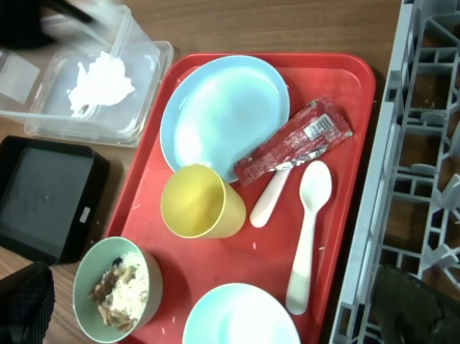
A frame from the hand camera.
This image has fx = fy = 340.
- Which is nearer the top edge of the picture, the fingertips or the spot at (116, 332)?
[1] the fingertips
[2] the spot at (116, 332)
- [1]
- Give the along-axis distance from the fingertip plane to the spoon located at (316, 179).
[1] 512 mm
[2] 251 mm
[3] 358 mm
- [2]
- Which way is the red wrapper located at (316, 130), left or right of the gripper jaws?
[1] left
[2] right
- [2]
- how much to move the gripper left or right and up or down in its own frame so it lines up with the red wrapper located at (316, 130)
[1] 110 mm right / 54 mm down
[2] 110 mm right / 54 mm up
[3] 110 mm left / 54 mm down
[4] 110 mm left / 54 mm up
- [1]
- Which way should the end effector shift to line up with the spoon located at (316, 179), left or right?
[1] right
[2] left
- [1]
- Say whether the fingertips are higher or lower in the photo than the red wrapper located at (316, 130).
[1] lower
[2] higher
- [1]
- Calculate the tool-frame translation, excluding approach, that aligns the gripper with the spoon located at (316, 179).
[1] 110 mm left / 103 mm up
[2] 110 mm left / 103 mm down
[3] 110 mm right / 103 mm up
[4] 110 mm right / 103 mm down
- [4]
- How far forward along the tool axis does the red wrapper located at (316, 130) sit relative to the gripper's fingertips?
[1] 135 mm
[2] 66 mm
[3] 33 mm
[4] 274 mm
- [4]
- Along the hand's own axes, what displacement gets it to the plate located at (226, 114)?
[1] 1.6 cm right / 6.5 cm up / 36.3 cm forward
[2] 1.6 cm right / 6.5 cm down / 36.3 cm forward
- [2]
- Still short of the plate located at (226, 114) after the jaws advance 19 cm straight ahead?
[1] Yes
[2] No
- [1]
